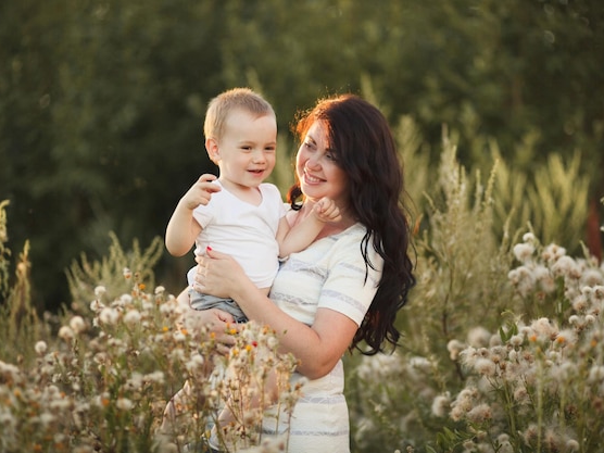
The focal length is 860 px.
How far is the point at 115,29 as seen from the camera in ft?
33.1

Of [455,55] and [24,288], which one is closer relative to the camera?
[24,288]

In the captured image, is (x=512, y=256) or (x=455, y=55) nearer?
(x=512, y=256)

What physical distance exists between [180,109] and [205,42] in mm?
889

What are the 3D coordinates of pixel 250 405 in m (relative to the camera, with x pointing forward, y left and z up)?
(2.58, 0.15, -0.54)

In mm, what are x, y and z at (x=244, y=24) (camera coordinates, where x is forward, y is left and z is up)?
(10695, 708, 2508)

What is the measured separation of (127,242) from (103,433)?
7.50 m

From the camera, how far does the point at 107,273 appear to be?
4.63 m

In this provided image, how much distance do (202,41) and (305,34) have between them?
142 centimetres

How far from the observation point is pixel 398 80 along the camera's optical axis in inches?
388

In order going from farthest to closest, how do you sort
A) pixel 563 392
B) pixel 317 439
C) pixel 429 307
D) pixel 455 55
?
1. pixel 455 55
2. pixel 429 307
3. pixel 317 439
4. pixel 563 392

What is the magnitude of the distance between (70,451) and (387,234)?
1288mm

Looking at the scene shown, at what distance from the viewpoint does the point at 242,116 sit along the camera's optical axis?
10.0 feet

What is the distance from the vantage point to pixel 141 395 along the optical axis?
240 centimetres

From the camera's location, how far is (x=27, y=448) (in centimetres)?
214

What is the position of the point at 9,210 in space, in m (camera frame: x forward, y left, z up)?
(9.14, 3.11, 0.17)

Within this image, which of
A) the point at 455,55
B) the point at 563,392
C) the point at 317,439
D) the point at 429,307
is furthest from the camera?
the point at 455,55

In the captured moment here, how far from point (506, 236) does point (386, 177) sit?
1.14 meters

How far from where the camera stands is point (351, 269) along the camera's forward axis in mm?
2912

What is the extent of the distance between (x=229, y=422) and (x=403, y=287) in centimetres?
86

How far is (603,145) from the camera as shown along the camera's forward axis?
8.06 metres

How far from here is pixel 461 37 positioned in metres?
9.55

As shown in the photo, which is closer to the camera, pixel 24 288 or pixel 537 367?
pixel 537 367
